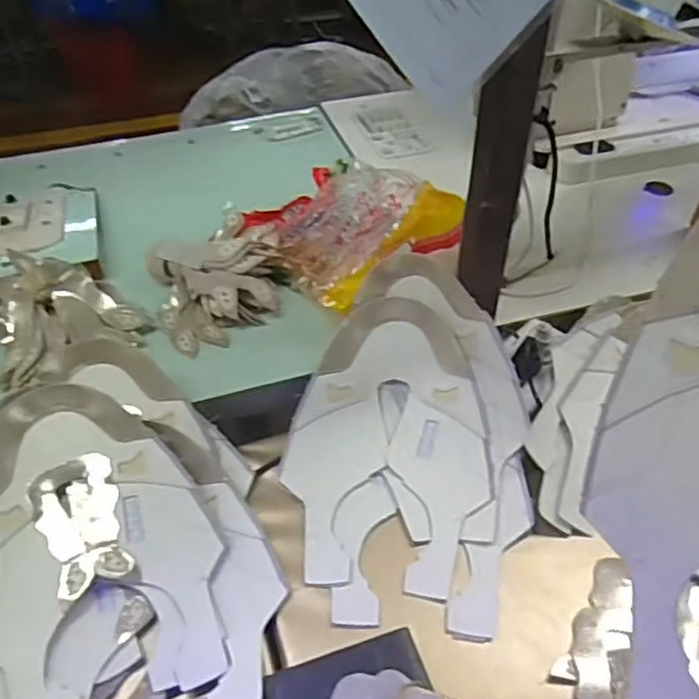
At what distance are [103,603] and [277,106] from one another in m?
0.978

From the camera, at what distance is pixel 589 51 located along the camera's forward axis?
1.859ft

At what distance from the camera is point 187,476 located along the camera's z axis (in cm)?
52.5

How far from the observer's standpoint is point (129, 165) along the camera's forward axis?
913mm

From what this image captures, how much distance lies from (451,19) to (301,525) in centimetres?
37.5

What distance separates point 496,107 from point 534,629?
0.367 m

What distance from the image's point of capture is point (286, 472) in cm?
56.0

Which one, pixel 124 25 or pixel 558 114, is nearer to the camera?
pixel 558 114

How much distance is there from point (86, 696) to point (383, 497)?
0.249 metres

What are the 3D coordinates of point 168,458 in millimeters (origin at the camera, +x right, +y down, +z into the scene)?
(-143, 86, 529)

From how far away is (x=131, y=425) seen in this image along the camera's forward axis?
53.6 cm

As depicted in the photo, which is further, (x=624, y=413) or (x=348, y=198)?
(x=348, y=198)

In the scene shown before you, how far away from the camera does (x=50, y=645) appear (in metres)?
0.456

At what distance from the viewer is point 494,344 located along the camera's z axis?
1.840 ft

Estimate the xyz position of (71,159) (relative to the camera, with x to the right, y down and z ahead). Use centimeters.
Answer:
(-37.1, -25.4, 89.7)

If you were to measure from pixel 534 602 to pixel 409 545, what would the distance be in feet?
0.323

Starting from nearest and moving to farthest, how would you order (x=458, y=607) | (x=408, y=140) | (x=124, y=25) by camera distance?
(x=458, y=607) → (x=408, y=140) → (x=124, y=25)

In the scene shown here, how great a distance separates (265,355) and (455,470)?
204 millimetres

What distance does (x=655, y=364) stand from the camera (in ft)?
1.041

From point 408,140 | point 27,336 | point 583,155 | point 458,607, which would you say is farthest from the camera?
point 408,140

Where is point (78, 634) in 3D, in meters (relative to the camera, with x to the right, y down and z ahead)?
(-0.188, 0.198, 0.465)

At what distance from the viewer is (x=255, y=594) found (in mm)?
489
